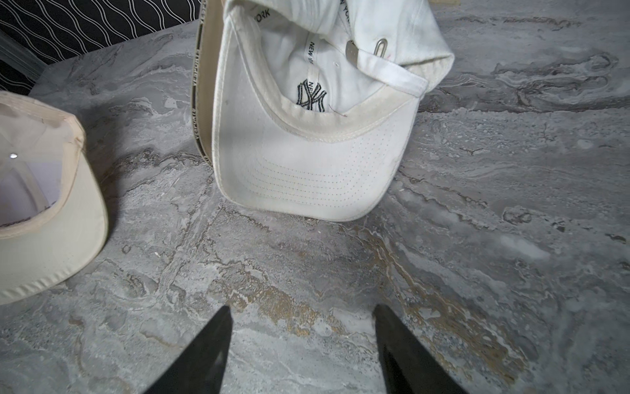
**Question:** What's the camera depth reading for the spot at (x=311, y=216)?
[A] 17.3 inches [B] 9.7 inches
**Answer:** [B]

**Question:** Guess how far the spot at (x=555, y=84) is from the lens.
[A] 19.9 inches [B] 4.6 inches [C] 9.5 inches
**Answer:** [C]

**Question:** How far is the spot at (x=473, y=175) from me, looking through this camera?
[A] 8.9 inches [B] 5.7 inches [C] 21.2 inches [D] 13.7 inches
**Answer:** [A]

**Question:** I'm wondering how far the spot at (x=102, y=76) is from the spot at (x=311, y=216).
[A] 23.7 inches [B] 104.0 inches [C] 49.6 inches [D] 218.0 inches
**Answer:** [A]

